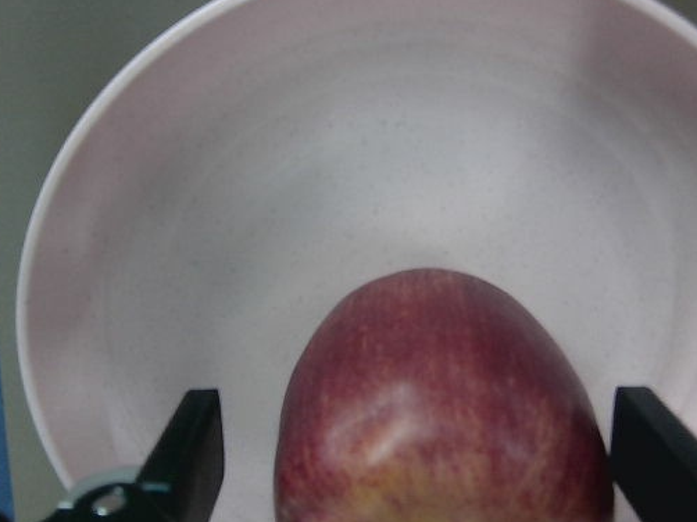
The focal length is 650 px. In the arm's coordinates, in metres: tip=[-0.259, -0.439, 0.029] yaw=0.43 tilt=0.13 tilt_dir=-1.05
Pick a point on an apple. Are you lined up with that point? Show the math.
Apple: pixel (442, 453)
Where the gripper would land: (414, 406)
Gap right in the picture ≈ 0.002 m
Gap up in the picture ≈ 0.019 m, after correcting for the viewing angle (in raw pixels, the point is below the landing spot)
Picture right, in the arm's axes = (cos(yaw), sin(yaw)) = (cos(0.43), sin(0.43)) = (0.909, 0.417)
Picture up, in the arm's axes = (-sin(yaw), cos(yaw)) = (-0.417, 0.909)
Move = gap right * picture right + gap up * picture up = 0.002 * (0.909, 0.417) + 0.019 * (-0.417, 0.909) = (-0.006, 0.018) m
Target = tip + move = (-0.259, -0.439) + (-0.006, 0.018) = (-0.265, -0.421) m
Length of the move = sqrt((-0.006)^2 + 0.018^2) = 0.019 m
Lined up (within 0.02 m)? 0.019 < 0.02, so yes
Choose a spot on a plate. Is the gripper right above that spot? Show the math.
Plate: pixel (493, 113)
Where the gripper would land: (414, 406)
Gap right in the picture ≈ 0.020 m
Gap up in the picture ≈ 0.068 m
Picture right, in the arm's axes = (cos(yaw), sin(yaw)) = (cos(0.43), sin(0.43)) = (0.909, 0.417)
Picture up, in the arm's axes = (-sin(yaw), cos(yaw)) = (-0.417, 0.909)
Move = gap right * picture right + gap up * picture up = 0.020 * (0.909, 0.417) + 0.068 * (-0.417, 0.909) = (-0.010, 0.070) m
Target = tip + move = (-0.259, -0.439) + (-0.010, 0.070) = (-0.269, -0.369) m
Length of the move = sqrt((-0.010)^2 + 0.070^2) = 0.071 m
Lined up (within 0.02 m)? 0.071 >= 0.02, so no
